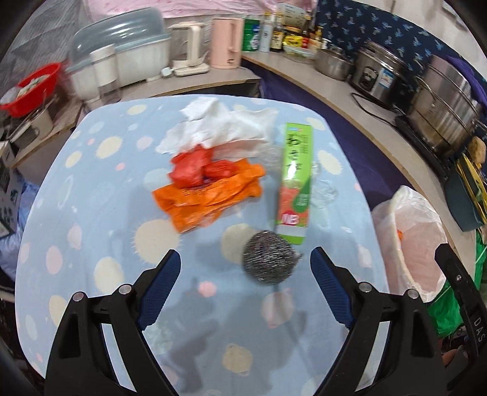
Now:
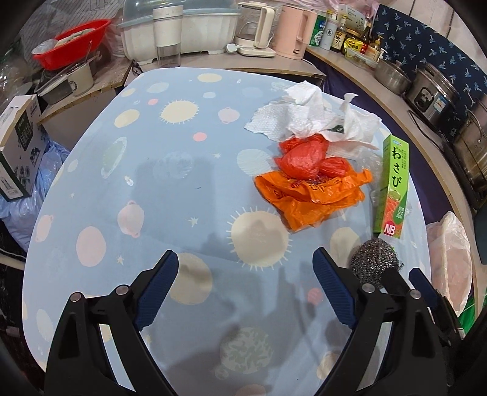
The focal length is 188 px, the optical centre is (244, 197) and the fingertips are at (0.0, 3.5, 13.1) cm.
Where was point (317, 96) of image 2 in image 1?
[216, 106]
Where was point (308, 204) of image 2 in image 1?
[190, 208]
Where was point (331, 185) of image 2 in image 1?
[214, 187]
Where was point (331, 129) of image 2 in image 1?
[215, 135]
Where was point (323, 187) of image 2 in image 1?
[204, 190]
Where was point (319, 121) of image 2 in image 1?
[200, 132]
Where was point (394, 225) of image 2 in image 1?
[296, 214]
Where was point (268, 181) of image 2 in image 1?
[159, 194]
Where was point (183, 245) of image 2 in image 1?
[104, 252]
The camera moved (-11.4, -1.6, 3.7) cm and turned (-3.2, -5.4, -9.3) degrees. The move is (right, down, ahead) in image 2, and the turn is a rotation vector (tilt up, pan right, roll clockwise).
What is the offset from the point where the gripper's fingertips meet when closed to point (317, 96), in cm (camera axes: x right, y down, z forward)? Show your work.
Match in image 1: (216, 106)
Lens distortion: too large to triangulate
Estimated depth: about 24.2 cm
Right of the camera: about 11.3 cm
Down from the camera: about -15.6 cm
From the fingertips = (right, down, depth) - fingertips = (11.3, -15.6, 24.2) - (0.0, 3.5, 13.1) = (11.3, -19.1, 11.1) cm
Is that point where the fingertips would close? no
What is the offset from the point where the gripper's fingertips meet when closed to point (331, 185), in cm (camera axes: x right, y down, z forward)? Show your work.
Match in image 1: (214, 187)
Lens distortion: too large to triangulate
Estimated depth: about 20.6 cm
Right of the camera: about 10.4 cm
Down from the camera: about -1.5 cm
From the fingertips = (right, down, depth) - fingertips = (10.4, -1.5, 20.6) - (0.0, 3.5, 13.1) = (10.4, -5.0, 7.5) cm
Is that point where the fingertips would close? no
